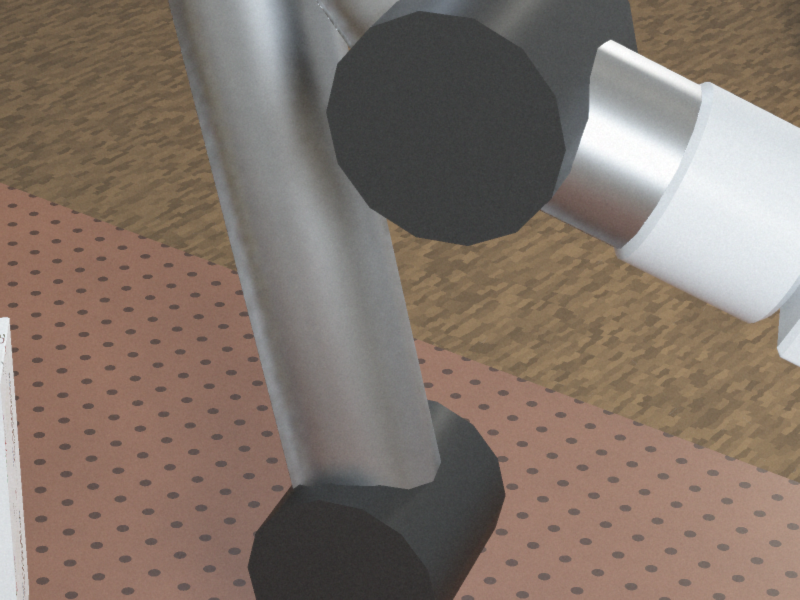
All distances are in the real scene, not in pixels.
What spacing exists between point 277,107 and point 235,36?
0.109ft

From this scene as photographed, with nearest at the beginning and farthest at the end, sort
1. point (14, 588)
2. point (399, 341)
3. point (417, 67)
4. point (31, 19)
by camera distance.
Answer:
1. point (417, 67)
2. point (399, 341)
3. point (14, 588)
4. point (31, 19)

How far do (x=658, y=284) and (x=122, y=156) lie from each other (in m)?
0.809

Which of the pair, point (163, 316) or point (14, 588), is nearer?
point (14, 588)

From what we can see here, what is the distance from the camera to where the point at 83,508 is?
130.3cm

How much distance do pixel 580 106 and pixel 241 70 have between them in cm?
16.7

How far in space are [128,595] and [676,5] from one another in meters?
2.702

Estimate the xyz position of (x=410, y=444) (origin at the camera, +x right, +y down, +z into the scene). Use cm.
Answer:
(0.4, 6.2, 97.4)

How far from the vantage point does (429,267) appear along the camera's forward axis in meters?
2.938

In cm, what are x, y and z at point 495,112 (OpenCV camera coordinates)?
(3.3, -6.4, 77.4)

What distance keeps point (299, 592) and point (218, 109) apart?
0.719ft

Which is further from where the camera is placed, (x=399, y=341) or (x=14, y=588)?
(x=14, y=588)

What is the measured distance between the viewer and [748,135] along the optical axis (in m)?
0.807

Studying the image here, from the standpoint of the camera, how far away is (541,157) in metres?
0.776

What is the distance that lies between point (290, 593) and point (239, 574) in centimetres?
26.5

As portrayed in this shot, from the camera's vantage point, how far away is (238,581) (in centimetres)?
124.3

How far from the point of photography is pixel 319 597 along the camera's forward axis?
38.71 inches

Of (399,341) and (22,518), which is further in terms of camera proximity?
(22,518)

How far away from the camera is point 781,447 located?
256.8cm

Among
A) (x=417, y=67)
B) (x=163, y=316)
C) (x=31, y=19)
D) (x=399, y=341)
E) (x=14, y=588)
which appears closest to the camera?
(x=417, y=67)

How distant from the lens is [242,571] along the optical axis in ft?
4.106

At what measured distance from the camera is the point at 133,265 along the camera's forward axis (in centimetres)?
156.8

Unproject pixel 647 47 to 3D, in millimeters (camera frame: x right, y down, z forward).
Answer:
(394, -401, 3616)
